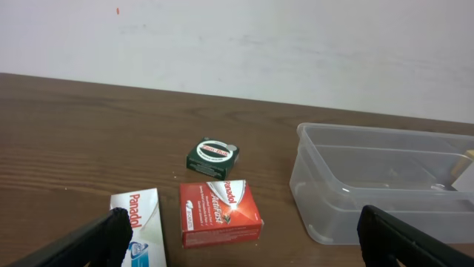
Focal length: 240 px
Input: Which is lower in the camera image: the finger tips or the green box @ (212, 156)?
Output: the finger tips
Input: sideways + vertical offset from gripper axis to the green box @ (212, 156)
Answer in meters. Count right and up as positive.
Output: -0.039, -0.116
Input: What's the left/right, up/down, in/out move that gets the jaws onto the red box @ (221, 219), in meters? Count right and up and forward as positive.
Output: -0.019, -0.126, +0.123
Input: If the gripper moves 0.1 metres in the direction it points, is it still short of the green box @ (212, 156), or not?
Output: yes
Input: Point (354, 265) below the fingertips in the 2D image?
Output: yes
